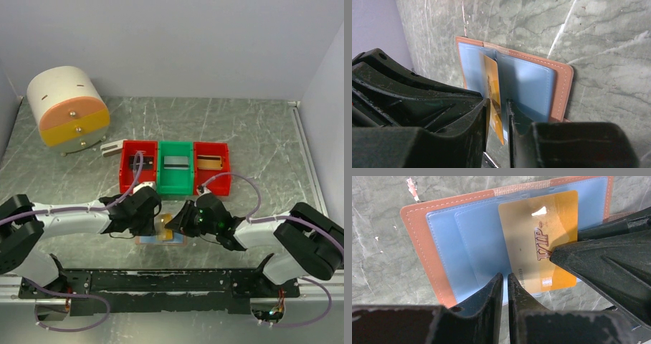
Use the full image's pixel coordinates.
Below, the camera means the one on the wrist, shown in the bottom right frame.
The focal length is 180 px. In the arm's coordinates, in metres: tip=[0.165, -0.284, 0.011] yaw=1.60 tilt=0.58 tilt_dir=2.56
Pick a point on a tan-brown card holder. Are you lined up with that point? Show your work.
Tan-brown card holder: pixel (420, 224)
Where the gripper would land: (502, 271)
Error right in the image ≈ -0.056 m
Error up in the image ≈ 0.047 m
Image right, in the arm's axes = (cos(yaw), sin(yaw)) = (cos(1.60), sin(1.60)) = (-0.029, 1.000)
Image up, in the arm's axes = (-sin(yaw), cos(yaw)) = (-1.000, -0.029)
Move = error right * image right + error up * image up = -0.056 * (-0.029, 1.000) + 0.047 * (-1.000, -0.029) = (-0.045, -0.057) m
New position = tip + move = (0.165, -0.284) + (-0.045, -0.057) = (0.120, -0.341) m
Distance to move = sqrt((-0.045)^2 + (-0.057)^2) = 0.073 m
Lined up (within 0.02 m)? 0.073 >= 0.02, so no
